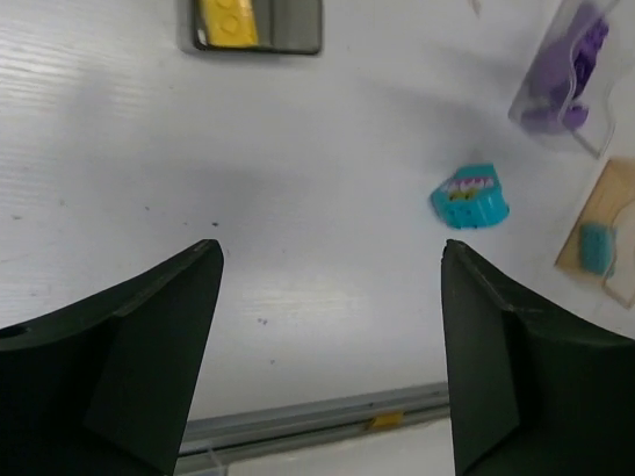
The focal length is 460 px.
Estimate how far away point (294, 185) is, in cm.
36.3
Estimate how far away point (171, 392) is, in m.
0.108
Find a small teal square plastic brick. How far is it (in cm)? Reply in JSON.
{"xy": [597, 237], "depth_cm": 54.2}
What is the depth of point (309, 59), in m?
0.348
